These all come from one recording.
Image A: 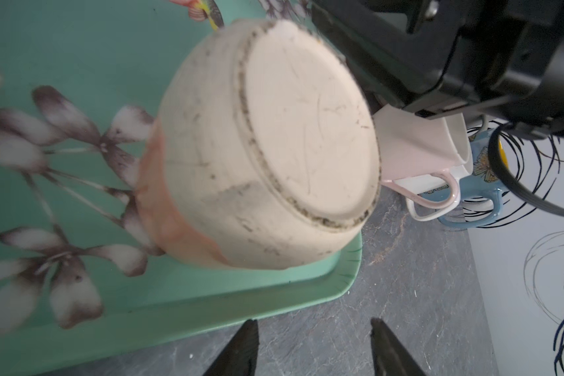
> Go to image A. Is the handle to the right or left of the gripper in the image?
Right.
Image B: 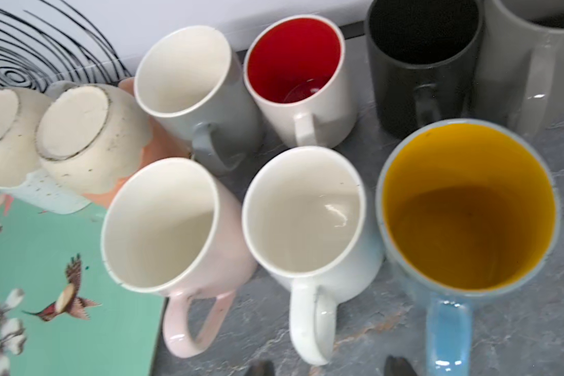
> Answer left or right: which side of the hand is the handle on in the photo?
Right.
